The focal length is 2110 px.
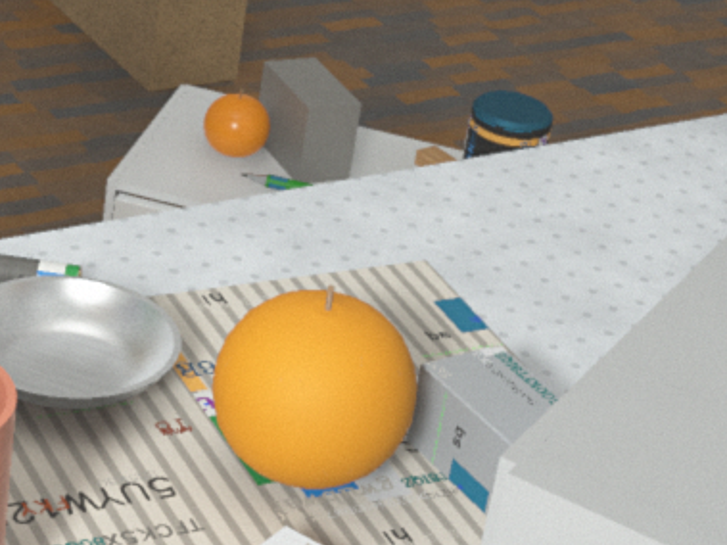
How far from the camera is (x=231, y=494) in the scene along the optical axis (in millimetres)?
835

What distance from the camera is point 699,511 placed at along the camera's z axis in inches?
14.07

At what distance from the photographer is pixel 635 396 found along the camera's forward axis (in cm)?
38.6

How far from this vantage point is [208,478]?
0.842 meters

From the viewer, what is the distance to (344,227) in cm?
103.8
